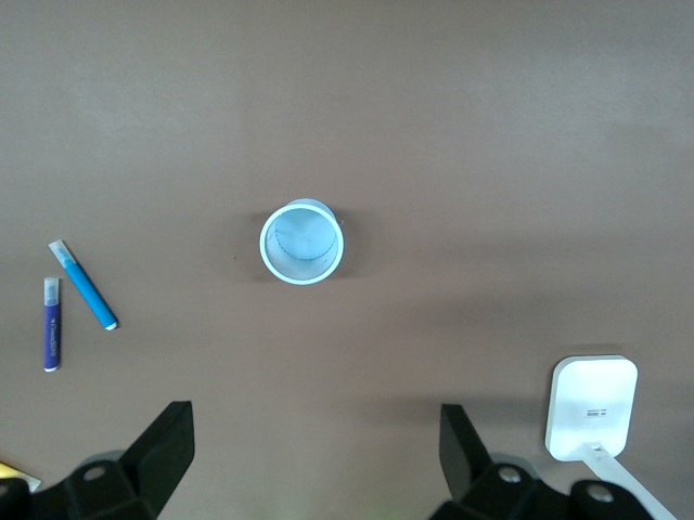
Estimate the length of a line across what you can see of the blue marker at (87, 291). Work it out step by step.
True size ≈ 13.4 cm
Edge pixels: (54, 242), (113, 328)
Size in pixels = √((113 − 54)² + (328 − 242)²) = 104 px
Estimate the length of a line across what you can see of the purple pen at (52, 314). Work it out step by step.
True size ≈ 13.1 cm
Edge pixels: (52, 277), (52, 371)
Size in pixels = 371 − 277 = 94 px
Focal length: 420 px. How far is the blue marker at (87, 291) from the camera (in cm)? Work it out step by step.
Depth = focal length × true size ÷ size in pixels = 420 × 13.4 ÷ 104 = 54.1 cm
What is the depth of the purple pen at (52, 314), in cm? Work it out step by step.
Depth = focal length × true size ÷ size in pixels = 420 × 13.1 ÷ 94 = 58.5 cm
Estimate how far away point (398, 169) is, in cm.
53.7
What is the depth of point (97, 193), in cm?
52.7
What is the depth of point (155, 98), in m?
0.50
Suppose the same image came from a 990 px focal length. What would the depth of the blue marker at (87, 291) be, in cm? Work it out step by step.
Depth = focal length × true size ÷ size in pixels = 990 × 13.4 ÷ 104 = 127.6 cm
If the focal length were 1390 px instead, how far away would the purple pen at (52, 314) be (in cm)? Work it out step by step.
Depth = focal length × true size ÷ size in pixels = 1390 × 13.1 ÷ 94 = 193.7 cm
